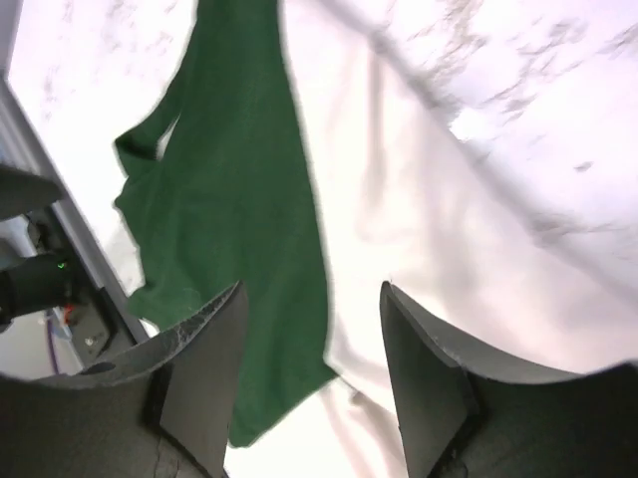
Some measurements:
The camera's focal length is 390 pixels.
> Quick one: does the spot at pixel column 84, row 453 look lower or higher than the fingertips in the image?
Lower.
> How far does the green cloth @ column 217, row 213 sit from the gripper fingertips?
6.3 inches.
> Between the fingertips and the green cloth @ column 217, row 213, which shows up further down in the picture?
The fingertips.
